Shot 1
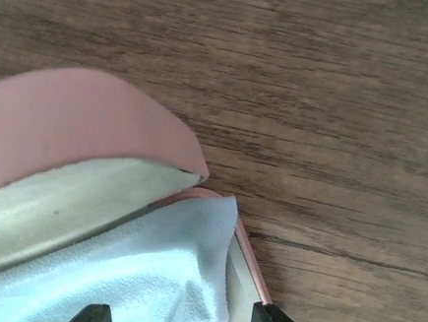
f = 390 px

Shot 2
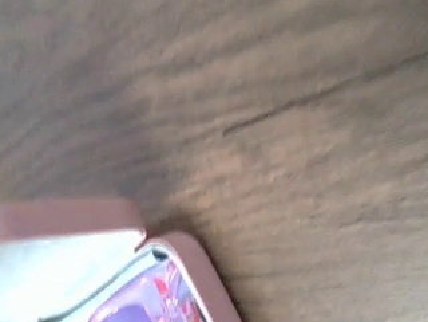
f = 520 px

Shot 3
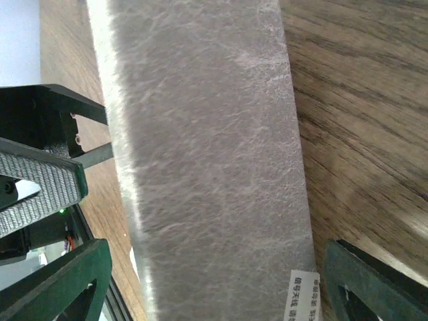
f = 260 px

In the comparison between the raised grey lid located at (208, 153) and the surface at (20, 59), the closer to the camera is the raised grey lid located at (208, 153).
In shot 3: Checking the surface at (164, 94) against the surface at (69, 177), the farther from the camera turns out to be the surface at (69, 177).
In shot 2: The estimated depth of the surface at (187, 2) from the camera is 19.0 cm.
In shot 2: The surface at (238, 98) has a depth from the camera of 18.1 cm.
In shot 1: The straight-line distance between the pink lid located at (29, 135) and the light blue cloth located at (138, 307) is 8.6 cm.
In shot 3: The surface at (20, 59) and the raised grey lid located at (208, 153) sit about 62.6 cm from each other.
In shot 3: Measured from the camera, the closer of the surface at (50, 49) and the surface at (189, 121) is the surface at (189, 121).
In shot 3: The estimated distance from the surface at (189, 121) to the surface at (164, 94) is 1.0 cm.
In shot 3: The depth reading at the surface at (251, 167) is 8.3 cm.
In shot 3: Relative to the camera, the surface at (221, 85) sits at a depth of 7.8 cm.
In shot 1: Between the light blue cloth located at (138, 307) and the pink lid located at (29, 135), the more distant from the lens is the light blue cloth.
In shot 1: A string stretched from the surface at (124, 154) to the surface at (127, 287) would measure 7.3 cm.
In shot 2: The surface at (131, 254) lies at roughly 20.7 cm from the camera.
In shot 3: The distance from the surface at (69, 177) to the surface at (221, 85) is 6.8 cm.
